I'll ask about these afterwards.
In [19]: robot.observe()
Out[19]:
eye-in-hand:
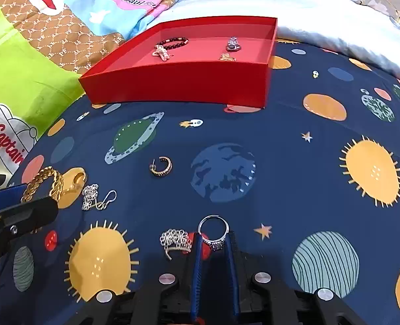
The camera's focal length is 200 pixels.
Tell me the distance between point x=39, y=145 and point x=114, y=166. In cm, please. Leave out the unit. 18.8
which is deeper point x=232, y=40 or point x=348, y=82 point x=232, y=40
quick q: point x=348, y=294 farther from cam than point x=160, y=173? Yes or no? no
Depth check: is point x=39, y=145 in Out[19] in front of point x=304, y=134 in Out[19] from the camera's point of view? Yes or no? no
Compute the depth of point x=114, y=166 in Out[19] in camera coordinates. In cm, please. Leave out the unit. 18.1
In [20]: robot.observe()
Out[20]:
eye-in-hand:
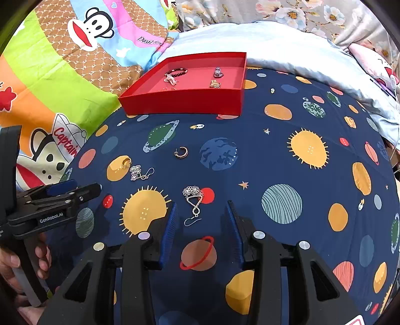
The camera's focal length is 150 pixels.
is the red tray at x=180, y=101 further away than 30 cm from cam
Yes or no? no
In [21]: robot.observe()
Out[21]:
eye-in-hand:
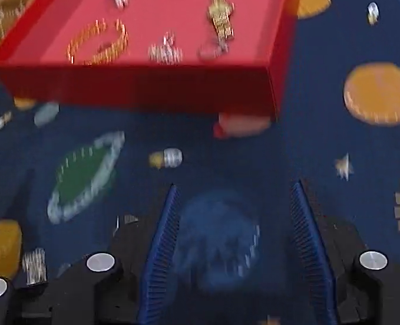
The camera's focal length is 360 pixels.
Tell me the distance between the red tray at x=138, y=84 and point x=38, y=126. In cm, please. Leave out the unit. 11.1
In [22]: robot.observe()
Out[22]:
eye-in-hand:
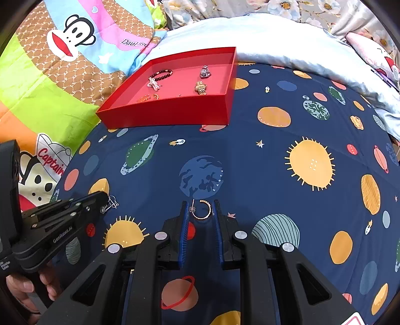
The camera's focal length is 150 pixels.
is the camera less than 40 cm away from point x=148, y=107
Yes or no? yes
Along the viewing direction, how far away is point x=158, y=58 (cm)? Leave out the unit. 33.9
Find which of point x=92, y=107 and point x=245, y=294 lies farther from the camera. point x=92, y=107
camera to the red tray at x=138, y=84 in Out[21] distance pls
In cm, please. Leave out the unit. 22.5
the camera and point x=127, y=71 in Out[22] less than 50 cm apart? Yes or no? yes
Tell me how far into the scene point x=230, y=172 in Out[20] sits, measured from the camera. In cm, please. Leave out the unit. 18.6
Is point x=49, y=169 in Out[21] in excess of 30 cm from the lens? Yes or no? no
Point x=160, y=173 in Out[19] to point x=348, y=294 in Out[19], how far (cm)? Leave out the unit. 16.6
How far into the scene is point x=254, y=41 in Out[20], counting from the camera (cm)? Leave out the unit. 43.2
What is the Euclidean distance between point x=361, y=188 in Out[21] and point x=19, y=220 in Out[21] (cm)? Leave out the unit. 22.4
